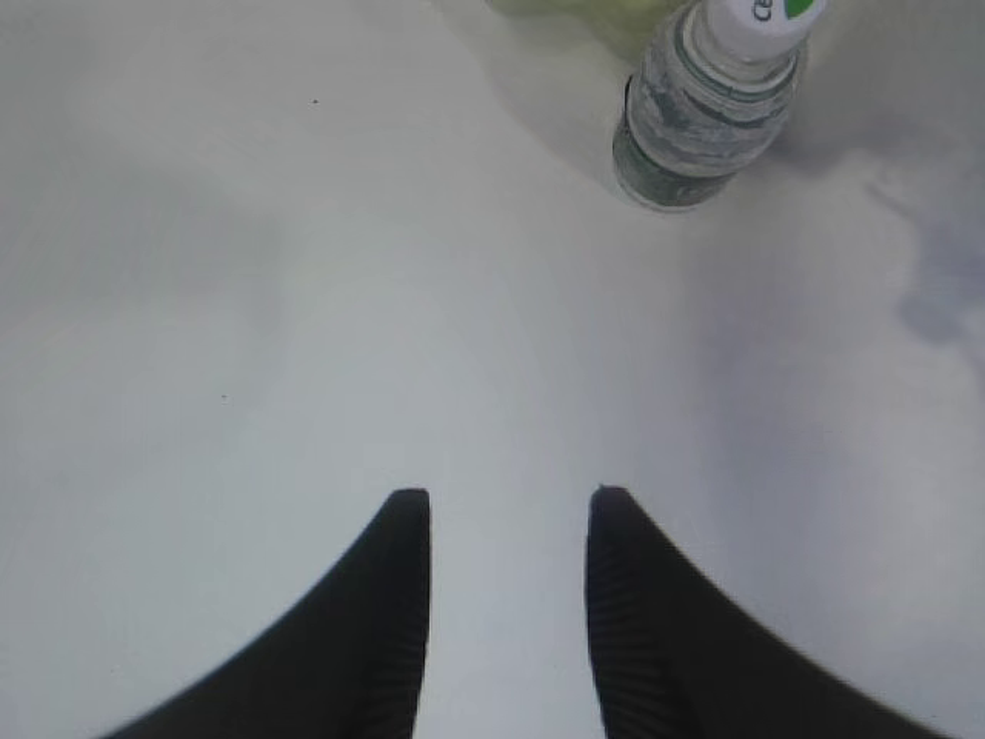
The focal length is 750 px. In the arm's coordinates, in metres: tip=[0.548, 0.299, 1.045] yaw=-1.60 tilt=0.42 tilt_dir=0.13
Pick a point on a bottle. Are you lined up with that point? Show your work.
Bottle: at (713, 88)
Spot straight below the gripper: (536, 437)
Error right in the picture ≈ 0.058 m
Error up in the picture ≈ 0.126 m
Picture right, in the arm's axes = (cos(yaw), sin(yaw)) = (cos(-1.60), sin(-1.60)) = (-0.029, -1.000)
Picture up, in the arm's axes = (-sin(yaw), cos(yaw)) = (1.000, -0.029)
Move = error right × picture right + error up × picture up = 0.058 × (-0.029, -1.000) + 0.126 × (1.000, -0.029) = (0.124, -0.062) m
Goal = tip + move = (0.548, 0.299) + (0.124, -0.062) = (0.672, 0.237) m
Length of the move = √(0.124² + (-0.062)²) = 0.139 m
Lined up (within 0.02 m)? 0.139 ≥ 0.02, so no
